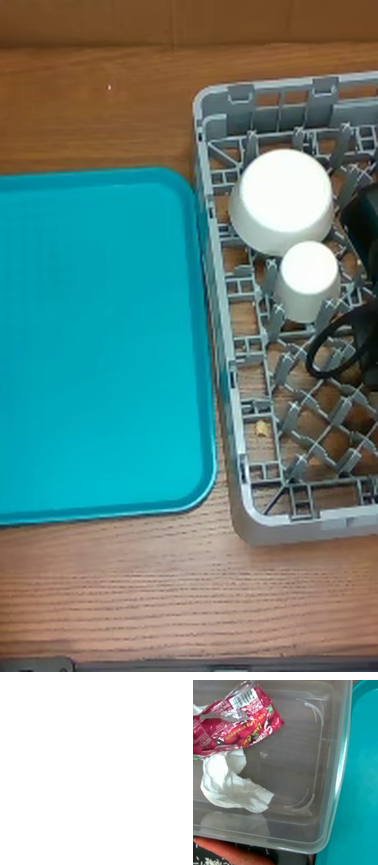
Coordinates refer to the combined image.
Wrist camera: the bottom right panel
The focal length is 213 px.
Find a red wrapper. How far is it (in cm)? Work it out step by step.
Position in the image: (220, 729)
Edges: (207, 707), (233, 749)
Span in pixels = sqrt((233 - 207)^2 + (749 - 707)^2) = 49 px
Real span ≈ 5.9 cm
Distance = focal length * real span / span in pixels = 213 * 5.9 / 49 = 25.6 cm
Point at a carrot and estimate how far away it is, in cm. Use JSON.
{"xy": [237, 856], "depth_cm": 29.9}
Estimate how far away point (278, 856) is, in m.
0.311
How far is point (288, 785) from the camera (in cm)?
29.9
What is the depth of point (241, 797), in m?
0.270
